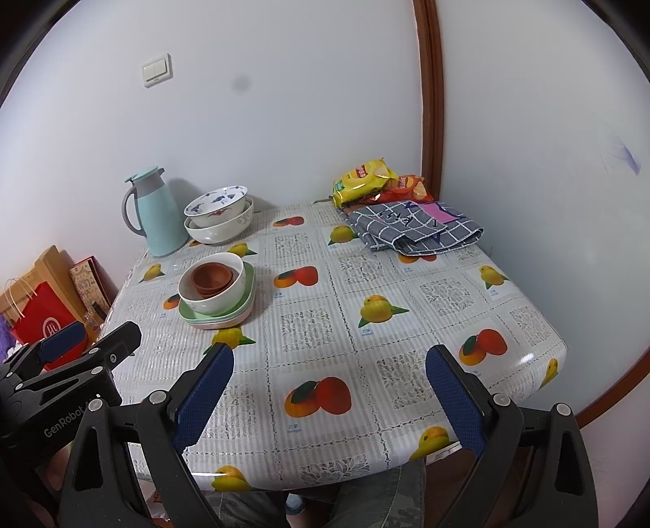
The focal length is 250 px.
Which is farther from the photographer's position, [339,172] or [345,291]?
[339,172]

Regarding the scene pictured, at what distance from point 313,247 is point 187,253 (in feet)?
1.106

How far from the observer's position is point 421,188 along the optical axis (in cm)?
61.1

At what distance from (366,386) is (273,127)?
2.206 ft

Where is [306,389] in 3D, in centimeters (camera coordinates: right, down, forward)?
(-3.1, 14.5, 29.9)

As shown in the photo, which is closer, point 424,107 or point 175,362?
point 175,362

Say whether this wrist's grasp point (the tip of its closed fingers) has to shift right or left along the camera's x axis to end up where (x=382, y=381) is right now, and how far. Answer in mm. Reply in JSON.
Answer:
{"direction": "right", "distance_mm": 67}

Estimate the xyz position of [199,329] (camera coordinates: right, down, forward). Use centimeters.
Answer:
(-22.7, 9.2, 38.7)

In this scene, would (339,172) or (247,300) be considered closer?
(247,300)

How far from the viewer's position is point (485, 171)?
0.539m

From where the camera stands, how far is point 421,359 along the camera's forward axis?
31.8cm

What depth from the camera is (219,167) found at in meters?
0.630

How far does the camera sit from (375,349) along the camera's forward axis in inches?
13.31

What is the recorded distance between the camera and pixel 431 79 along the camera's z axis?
0.553 meters

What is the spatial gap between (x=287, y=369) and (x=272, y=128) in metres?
0.624

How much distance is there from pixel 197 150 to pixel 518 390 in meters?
0.892

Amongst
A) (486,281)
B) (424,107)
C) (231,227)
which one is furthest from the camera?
(424,107)

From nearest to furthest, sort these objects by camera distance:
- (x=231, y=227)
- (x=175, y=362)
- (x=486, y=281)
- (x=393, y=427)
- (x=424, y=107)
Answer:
(x=393, y=427), (x=175, y=362), (x=486, y=281), (x=231, y=227), (x=424, y=107)

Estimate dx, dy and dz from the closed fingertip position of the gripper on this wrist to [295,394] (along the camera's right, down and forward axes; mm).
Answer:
(-46, 114, 163)

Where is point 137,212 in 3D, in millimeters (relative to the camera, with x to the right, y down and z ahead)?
(-510, -171, 501)

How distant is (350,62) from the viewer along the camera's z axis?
1.720 ft

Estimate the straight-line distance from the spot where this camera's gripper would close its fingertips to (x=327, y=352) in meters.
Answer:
0.222

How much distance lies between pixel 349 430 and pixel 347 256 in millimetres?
341

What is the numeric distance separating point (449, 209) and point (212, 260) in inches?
21.75

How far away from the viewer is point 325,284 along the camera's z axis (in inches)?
17.84

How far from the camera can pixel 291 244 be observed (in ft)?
1.836

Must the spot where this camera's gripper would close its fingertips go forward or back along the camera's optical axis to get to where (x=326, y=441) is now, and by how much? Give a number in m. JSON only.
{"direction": "forward", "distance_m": 0.115}
